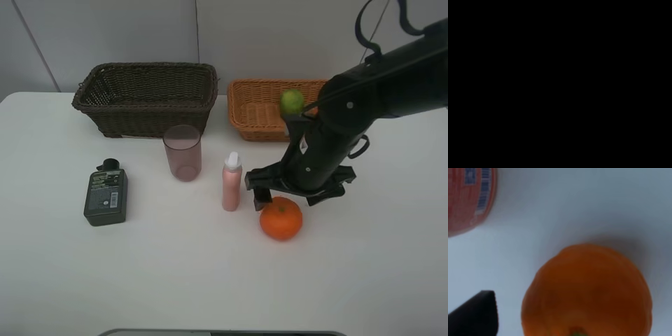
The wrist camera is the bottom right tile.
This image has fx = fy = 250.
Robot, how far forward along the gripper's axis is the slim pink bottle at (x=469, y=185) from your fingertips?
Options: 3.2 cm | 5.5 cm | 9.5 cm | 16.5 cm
3.2 cm
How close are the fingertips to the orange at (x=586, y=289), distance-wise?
0.6 cm
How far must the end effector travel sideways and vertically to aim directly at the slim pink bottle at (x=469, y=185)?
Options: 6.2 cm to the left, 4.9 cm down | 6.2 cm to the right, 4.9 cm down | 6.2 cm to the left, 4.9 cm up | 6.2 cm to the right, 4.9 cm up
6.2 cm to the left, 4.9 cm up
